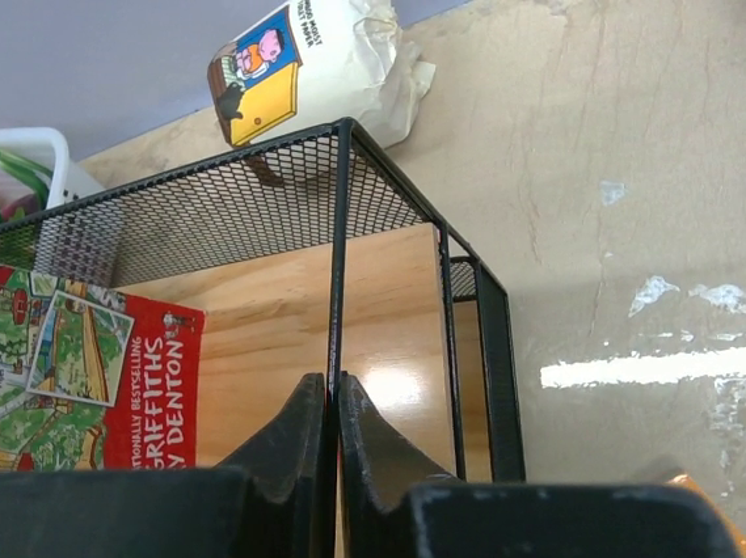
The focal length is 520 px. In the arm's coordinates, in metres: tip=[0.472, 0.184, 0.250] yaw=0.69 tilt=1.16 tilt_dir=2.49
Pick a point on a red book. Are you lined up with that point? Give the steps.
Red book: pixel (39, 372)
Going straight down, the gripper lands at: (409, 398)
Gap right in the picture: about -0.109 m
Gap up in the picture: about 0.007 m
Picture right, in the arm's axes = (cos(yaw), sin(yaw)) = (cos(0.69), sin(0.69)) = (0.771, 0.637)
Picture up, in the arm's axes = (-sin(yaw), cos(yaw)) = (-0.637, 0.771)
Move = gap right * picture right + gap up * picture up = -0.109 * (0.771, 0.637) + 0.007 * (-0.637, 0.771) = (-0.088, -0.064) m
New position = tip + move = (0.472, 0.184) + (-0.088, -0.064) = (0.384, 0.120) m
Distance to move = sqrt((-0.088)^2 + (-0.064)^2) = 0.109 m
Lined up (within 0.02 m)? 0.109 >= 0.02, so no
